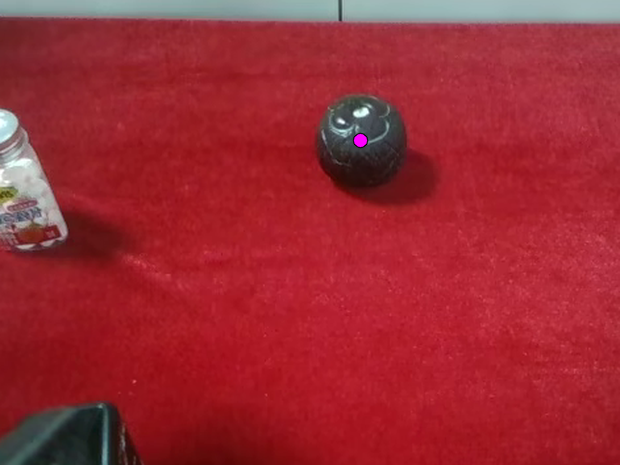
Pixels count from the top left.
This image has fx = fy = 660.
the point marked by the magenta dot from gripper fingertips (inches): 15.0
